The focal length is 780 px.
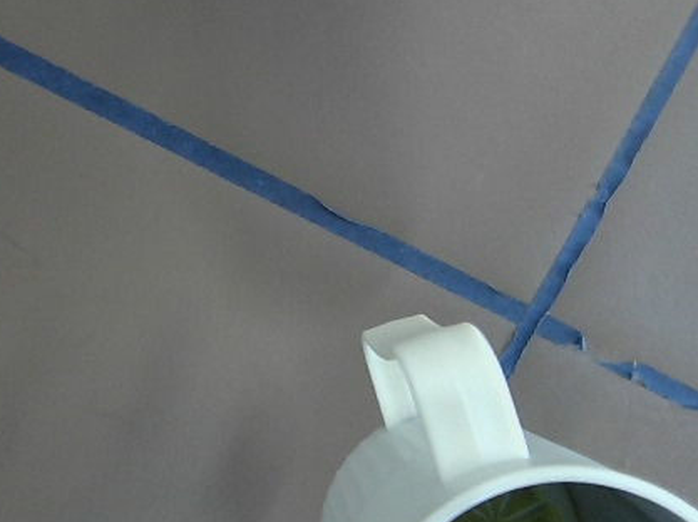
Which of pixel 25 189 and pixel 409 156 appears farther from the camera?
pixel 409 156

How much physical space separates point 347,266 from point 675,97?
0.156 m

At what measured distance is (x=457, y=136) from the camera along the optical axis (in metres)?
0.319

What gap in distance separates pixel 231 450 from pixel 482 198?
0.150 meters

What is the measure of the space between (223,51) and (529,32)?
0.403 ft

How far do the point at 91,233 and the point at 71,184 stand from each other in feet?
0.066

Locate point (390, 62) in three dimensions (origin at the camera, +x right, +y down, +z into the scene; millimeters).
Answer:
(16, -78, 306)

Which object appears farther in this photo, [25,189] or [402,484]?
[25,189]

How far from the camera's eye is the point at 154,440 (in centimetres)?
31.9

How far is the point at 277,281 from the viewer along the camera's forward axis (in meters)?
0.316

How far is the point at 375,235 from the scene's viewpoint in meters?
0.320

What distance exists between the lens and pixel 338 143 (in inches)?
12.16

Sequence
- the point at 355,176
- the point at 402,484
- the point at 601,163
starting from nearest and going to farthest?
the point at 402,484
the point at 355,176
the point at 601,163

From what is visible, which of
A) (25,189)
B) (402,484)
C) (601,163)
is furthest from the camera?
(601,163)

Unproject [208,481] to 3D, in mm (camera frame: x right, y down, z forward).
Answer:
(-60, 93, 329)

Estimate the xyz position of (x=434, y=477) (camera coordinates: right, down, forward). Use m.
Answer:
(0.017, 0.044, 0.162)

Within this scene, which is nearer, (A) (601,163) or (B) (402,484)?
(B) (402,484)

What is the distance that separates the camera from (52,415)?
1.009 feet

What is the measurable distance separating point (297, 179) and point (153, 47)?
0.074 metres

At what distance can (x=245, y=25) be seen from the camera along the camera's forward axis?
29.1 centimetres

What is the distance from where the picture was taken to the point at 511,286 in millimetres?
340

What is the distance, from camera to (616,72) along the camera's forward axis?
0.329m

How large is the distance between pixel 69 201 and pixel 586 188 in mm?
212
